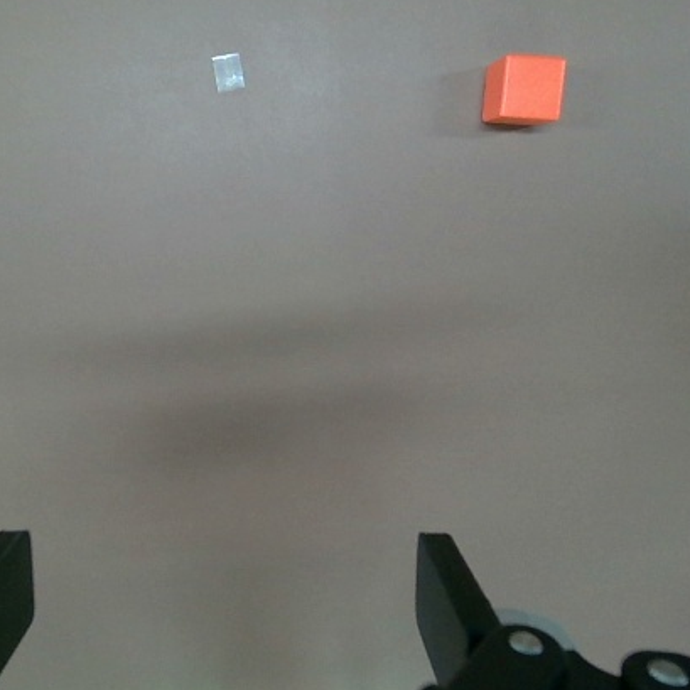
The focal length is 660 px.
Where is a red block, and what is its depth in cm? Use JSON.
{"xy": [523, 81], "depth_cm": 52.0}
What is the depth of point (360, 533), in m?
0.647
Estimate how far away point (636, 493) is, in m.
0.643
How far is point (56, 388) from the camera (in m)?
0.614
